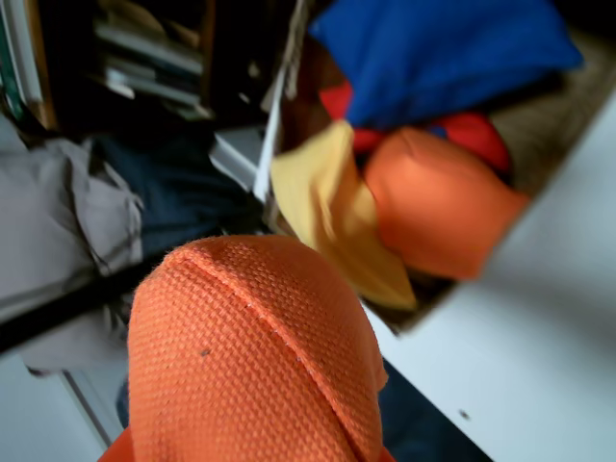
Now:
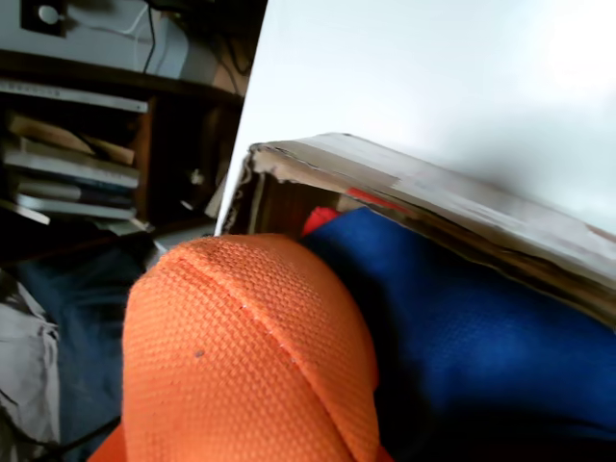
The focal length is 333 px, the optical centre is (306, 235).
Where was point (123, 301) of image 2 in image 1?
[193, 177]
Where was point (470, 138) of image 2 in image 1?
out of view
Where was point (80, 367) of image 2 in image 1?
[161, 229]
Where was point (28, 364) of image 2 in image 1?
[118, 230]
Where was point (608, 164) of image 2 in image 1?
out of view
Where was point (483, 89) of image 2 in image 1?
out of view
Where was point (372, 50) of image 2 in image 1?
out of view
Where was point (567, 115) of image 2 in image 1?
out of view
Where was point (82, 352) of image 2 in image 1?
[162, 216]
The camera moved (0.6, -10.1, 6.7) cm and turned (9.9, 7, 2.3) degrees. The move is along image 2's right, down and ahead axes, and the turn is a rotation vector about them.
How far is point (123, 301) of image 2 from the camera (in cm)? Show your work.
Same point in image 1: (193, 177)
Lens distortion: small
Corrected for the turn = (193, 177) rotated by (-9.9, -7, -2.3) degrees = (146, 239)
Disparity in y = 239 - 301 = -62 px
Pixels from centre = 239 - 235 = 4 px
Depth = (focal length · move down - pixels from centre · move ahead) / disparity = (333 · (-10.1) - 4 · 6.7) / (-62) = (-3363.3 - 26.8) / (-62) = -3390.1 / (-62) = 54.7 cm
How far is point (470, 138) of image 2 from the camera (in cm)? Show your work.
Same point in image 1: out of view, so can't triangulate
Depth ≈ 14.9 cm
